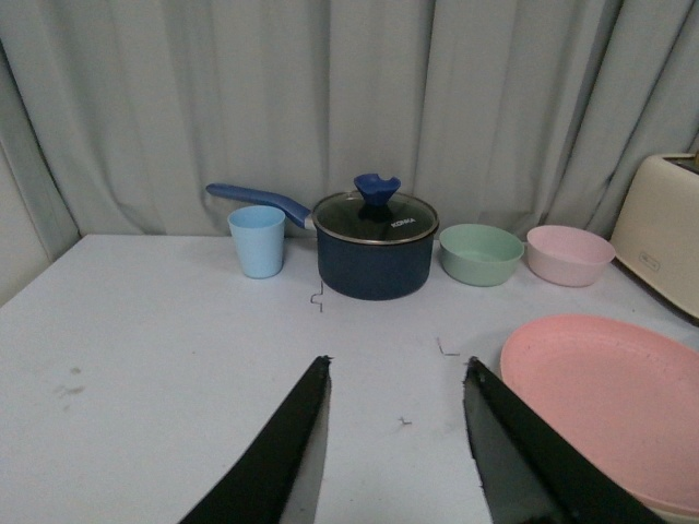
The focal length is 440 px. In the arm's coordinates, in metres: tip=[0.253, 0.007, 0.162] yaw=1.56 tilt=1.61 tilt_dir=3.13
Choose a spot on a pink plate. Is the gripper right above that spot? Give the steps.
Pink plate: pixel (609, 382)
Going straight down, the gripper lands: below the picture
Offset right in the picture ≈ 0.267 m
Offset up in the picture ≈ 0.254 m
Picture right, in the arm's axes = (cos(yaw), sin(yaw)) = (cos(1.56), sin(1.56)) = (0.011, 1.000)
Picture up, in the arm's axes = (-sin(yaw), cos(yaw)) = (-1.000, 0.011)
Move = offset right * picture right + offset up * picture up = 0.267 * (0.011, 1.000) + 0.254 * (-1.000, 0.011) = (-0.251, 0.270) m
New position = tip + move = (0.253, 0.007) + (-0.251, 0.270) = (0.002, 0.277) m
Distance to move = sqrt((-0.251)^2 + 0.270^2) = 0.369 m
Lined up (within 0.02 m)? 0.369 >= 0.02, so no
